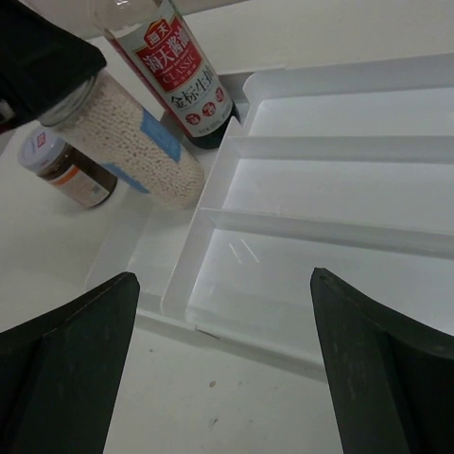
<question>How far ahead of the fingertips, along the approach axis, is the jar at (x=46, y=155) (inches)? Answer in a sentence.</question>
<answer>The approach-axis offset between the TCP and the jar at (x=46, y=155) is 9.0 in.</answer>
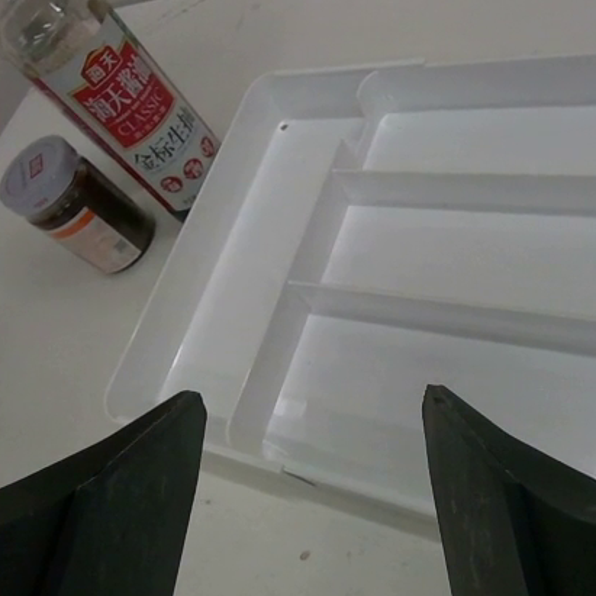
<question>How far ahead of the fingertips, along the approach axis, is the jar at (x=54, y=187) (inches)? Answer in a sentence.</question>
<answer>The approach-axis offset between the TCP and the jar at (x=54, y=187) is 9.2 in.</answer>
